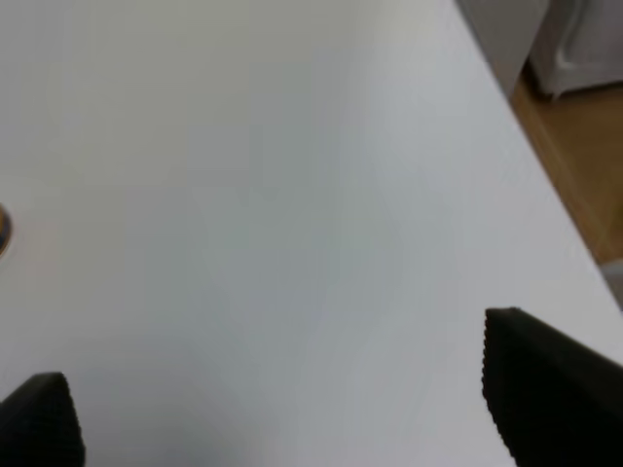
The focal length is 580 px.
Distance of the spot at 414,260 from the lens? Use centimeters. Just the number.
38.0
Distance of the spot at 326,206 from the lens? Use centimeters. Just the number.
40.4
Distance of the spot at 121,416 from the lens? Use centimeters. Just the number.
33.6
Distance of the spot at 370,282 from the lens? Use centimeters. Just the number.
37.3
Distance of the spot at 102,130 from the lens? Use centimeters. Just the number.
44.8
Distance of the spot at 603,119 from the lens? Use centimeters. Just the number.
143.8
